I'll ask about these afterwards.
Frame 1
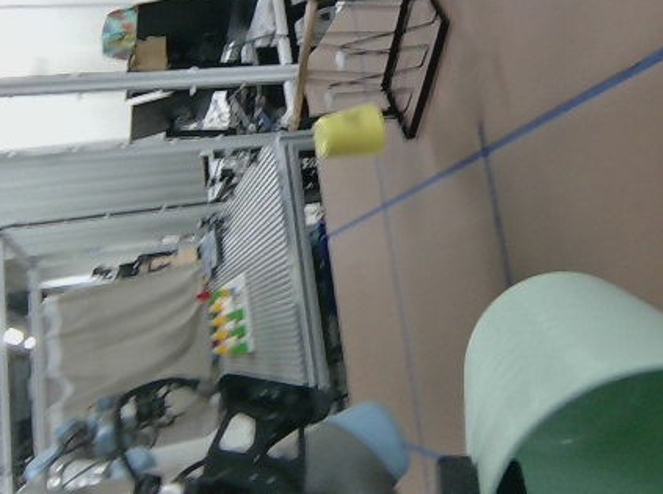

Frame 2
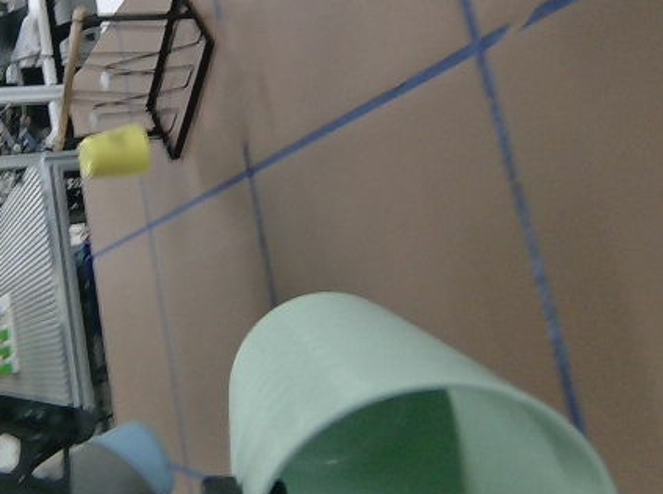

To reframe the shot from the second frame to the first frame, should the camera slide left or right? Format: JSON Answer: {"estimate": "left"}
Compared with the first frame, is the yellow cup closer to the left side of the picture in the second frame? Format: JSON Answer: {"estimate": "yes"}
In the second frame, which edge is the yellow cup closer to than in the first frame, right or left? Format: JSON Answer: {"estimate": "left"}
